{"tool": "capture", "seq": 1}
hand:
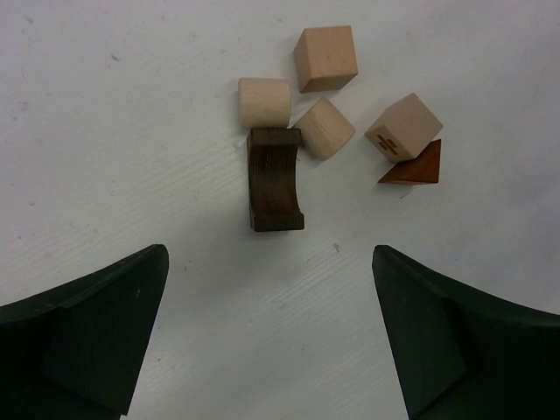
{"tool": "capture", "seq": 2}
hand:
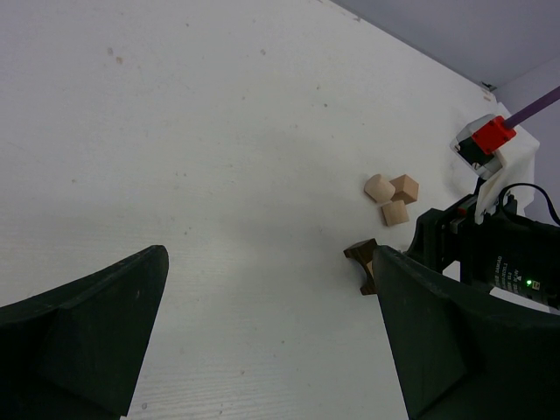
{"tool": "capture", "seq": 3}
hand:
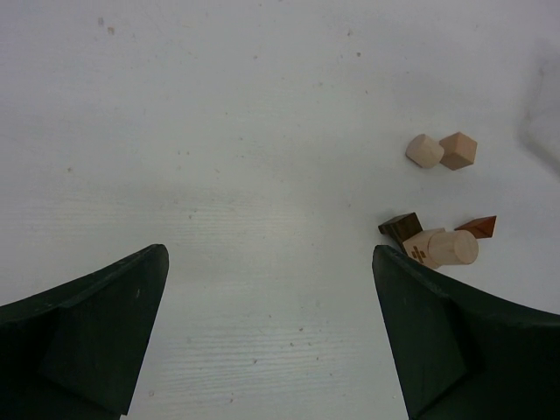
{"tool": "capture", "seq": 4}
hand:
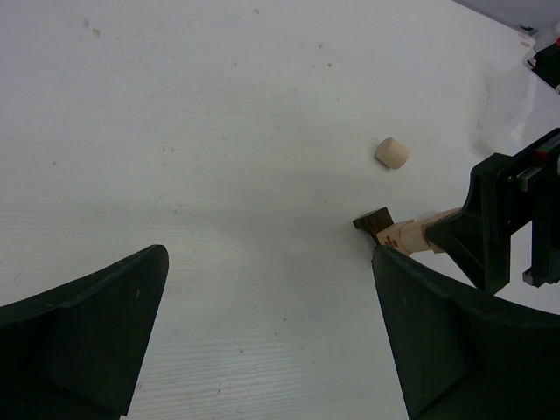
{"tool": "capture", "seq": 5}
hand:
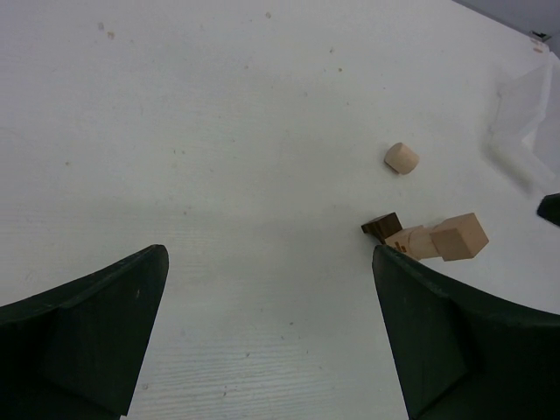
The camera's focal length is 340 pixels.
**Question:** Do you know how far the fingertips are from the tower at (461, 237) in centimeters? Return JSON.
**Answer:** {"result_cm": 20.8}

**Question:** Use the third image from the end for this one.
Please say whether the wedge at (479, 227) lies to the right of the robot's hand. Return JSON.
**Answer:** {"result": true}

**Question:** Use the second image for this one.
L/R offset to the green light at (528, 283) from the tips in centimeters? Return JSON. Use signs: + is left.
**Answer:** {"left_cm": -19.6}

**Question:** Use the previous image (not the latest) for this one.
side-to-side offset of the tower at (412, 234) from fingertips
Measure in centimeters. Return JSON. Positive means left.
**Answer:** {"left_cm": -13.0}

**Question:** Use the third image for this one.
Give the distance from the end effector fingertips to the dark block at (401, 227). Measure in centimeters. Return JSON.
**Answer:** {"result_cm": 23.0}

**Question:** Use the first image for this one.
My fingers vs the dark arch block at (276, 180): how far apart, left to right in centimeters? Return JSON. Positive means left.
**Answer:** {"left_cm": -0.3}

